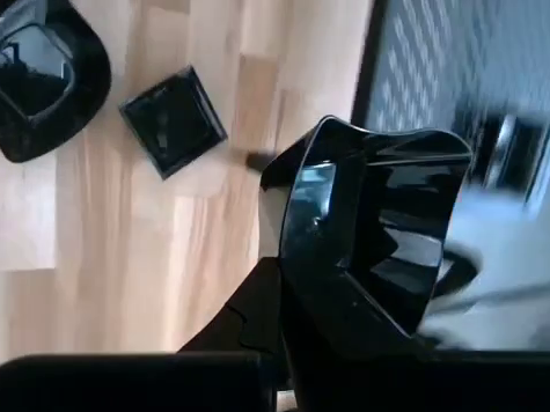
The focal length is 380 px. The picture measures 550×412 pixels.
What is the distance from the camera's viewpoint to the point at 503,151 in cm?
28.3

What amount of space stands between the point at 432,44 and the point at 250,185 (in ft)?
0.584

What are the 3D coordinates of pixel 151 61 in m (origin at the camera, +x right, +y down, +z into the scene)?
(-0.090, -0.104, 0.264)

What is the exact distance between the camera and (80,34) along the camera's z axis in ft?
0.747

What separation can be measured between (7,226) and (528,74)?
1.241 feet

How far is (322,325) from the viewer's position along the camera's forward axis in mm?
67

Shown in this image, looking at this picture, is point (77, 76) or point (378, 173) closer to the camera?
point (378, 173)

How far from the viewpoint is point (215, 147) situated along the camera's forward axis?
1.011ft

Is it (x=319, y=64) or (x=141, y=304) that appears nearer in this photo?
(x=141, y=304)

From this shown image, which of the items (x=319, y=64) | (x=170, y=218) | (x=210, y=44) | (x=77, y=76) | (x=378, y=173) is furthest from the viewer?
(x=319, y=64)

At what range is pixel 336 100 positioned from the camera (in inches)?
14.22

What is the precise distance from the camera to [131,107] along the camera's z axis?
264mm

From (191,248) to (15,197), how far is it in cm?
13.8

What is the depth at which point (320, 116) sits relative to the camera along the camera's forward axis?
356 millimetres

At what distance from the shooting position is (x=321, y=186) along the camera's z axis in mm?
149

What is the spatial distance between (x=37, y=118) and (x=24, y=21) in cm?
5.8

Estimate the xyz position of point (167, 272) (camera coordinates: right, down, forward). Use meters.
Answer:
(-0.093, 0.057, 0.316)

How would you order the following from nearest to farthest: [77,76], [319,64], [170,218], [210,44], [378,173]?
[378,173] → [77,76] → [210,44] → [170,218] → [319,64]

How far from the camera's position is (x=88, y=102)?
24.8cm

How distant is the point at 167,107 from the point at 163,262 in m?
0.128

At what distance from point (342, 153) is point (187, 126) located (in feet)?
0.578

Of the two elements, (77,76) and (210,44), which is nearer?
(77,76)

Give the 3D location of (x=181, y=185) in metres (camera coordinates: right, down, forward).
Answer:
(-0.077, -0.017, 0.301)
